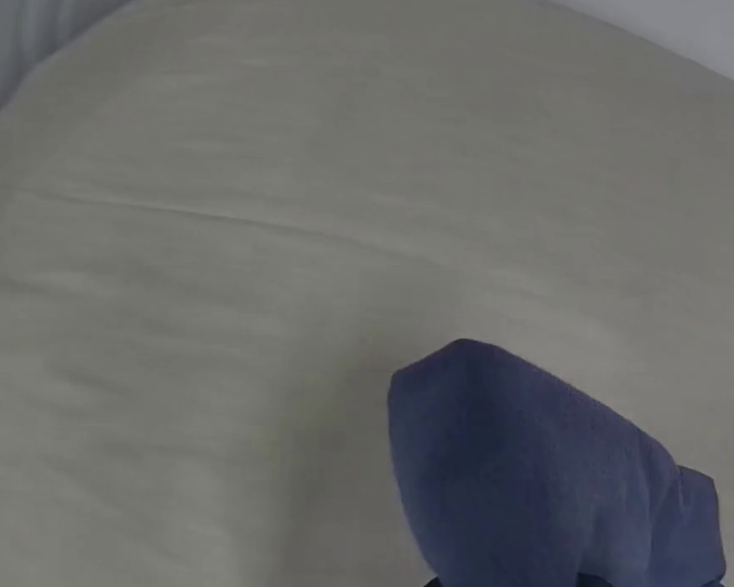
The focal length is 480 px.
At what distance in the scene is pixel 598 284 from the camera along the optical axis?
0.314m

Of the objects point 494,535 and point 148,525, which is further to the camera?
point 148,525

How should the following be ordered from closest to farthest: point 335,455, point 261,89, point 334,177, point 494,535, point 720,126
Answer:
point 494,535
point 335,455
point 334,177
point 261,89
point 720,126

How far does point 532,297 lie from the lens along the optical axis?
1.006 ft

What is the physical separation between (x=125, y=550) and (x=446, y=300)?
0.241 m

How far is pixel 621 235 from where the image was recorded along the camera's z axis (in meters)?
0.347

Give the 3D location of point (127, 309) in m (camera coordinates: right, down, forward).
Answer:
(-0.164, 0.004, 0.306)

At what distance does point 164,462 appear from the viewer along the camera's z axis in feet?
0.798

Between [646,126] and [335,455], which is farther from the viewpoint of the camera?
[646,126]

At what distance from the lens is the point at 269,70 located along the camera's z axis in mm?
495

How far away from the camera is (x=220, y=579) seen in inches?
8.08

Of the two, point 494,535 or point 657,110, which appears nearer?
point 494,535

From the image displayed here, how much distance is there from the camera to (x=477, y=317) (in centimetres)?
29.7

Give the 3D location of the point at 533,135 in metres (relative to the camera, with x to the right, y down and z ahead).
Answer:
(0.151, -0.158, 0.429)

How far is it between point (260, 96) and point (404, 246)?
249 mm

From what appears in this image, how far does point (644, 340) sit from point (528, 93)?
0.327 meters

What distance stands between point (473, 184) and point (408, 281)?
0.386 feet

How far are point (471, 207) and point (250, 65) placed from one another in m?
0.324

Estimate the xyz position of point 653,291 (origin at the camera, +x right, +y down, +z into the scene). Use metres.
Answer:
(0.212, -0.007, 0.312)

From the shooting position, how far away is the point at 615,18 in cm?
78.9

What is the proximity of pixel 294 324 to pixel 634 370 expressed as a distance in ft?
0.722

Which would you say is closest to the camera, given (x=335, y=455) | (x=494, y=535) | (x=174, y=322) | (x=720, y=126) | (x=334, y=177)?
(x=494, y=535)

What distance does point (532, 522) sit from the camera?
0.089 metres
